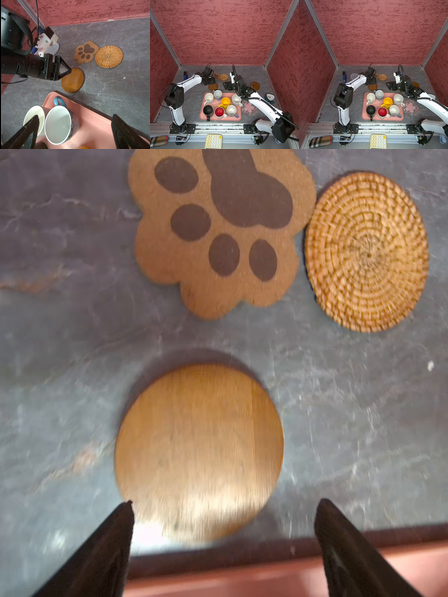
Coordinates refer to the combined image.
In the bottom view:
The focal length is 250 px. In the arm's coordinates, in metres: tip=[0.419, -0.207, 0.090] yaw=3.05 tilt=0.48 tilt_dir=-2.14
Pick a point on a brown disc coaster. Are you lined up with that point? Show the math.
Brown disc coaster: at (198, 444)
Spot straight below the gripper: (197, 450)
Error right in the image ~ 0.001 m
Error up in the image ~ 0.004 m
Image right, in the arm's axes = (cos(yaw), sin(yaw)) = (cos(3.05), sin(3.05)) = (-0.996, 0.091)
Image up, in the arm's axes = (-sin(yaw), cos(yaw)) = (-0.091, -0.996)
Move = error right * image right + error up * image up = 0.001 * (-0.996, 0.091) + 0.004 * (-0.091, -0.996) = (-0.001, -0.004) m
Goal = tip + move = (0.419, -0.207) + (-0.001, -0.004) = (0.418, -0.211) m
Distance to move = sqrt((-0.001)**2 + (-0.004)**2) = 0.004 m
Lined up (within 0.02 m)? 0.004 < 0.02, so yes
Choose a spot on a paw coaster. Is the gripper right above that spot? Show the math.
Paw coaster: at (218, 277)
Spot straight below the gripper: (197, 450)
Error right in the image ~ 0.015 m
Error up in the image ~ 0.104 m
Image right, in the arm's axes = (cos(yaw), sin(yaw)) = (cos(3.05), sin(3.05)) = (-0.996, 0.091)
Image up, in the arm's axes = (-sin(yaw), cos(yaw)) = (-0.091, -0.996)
Move = error right * image right + error up * image up = 0.015 * (-0.996, 0.091) + 0.104 * (-0.091, -0.996) = (-0.024, -0.102) m
Goal = tip + move = (0.419, -0.207) + (-0.024, -0.102) = (0.395, -0.309) m
Distance to move = sqrt((-0.024)**2 + (-0.102)**2) = 0.105 m
Lined up (within 0.02 m)? 0.105 >= 0.02, so no
